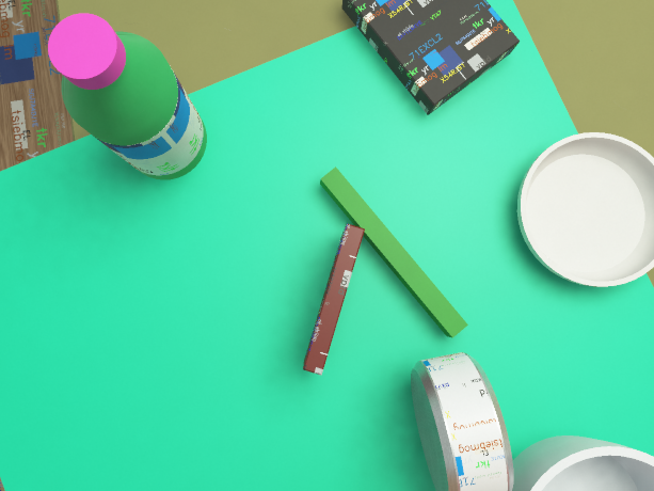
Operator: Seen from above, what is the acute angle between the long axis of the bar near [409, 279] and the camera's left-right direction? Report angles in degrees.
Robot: 51
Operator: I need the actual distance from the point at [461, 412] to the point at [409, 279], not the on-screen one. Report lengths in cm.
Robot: 9.7
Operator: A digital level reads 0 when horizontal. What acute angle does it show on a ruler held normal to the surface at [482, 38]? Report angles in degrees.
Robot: 90
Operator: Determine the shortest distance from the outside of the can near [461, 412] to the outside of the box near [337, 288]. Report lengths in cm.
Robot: 5.2
